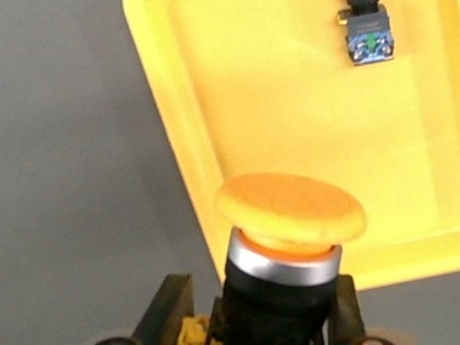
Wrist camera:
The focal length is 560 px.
For this image, determine the depth of the yellow-orange cap at pixel (294, 215). Give it in mm. Reply in plain English.
Answer:
Roughly 131mm from the viewpoint.
How far is the yellow tray from where the picture was taken in mm? Reply in plain English.
Answer:
478mm, roughly.
Say how far the yellow-orange cap at pixel (294, 215) is from the yellow tray at pixel (258, 90). Give it in mm. Reply in plain English.
Answer:
That's roughly 351mm.
In the real world, how long is the yellow-orange cap at pixel (294, 215) in mm? Reply in plain English.
Answer:
Around 38mm long.
